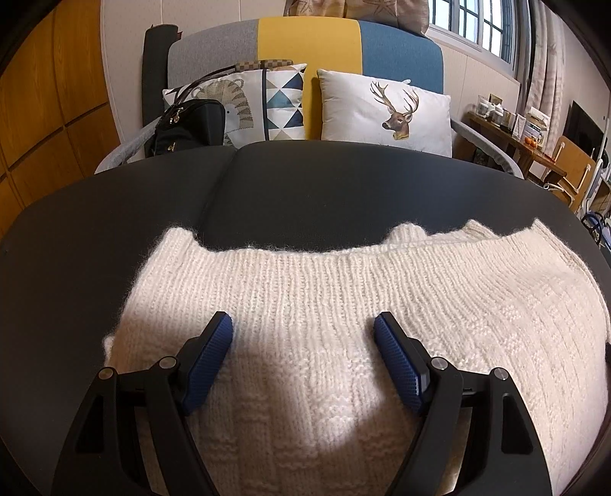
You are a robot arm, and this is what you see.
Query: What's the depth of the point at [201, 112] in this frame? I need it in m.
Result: 0.544 meters.
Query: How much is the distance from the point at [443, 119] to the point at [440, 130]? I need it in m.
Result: 0.052 meters.
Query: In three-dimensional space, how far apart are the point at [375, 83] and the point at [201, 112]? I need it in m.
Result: 0.577 meters.
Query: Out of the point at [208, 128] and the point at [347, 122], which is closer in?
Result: The point at [208, 128].
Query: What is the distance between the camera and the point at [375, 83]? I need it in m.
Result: 0.622 meters.
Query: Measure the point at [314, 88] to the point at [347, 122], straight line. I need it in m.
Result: 0.192 meters.
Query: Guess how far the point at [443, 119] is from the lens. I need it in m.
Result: 0.677 meters.
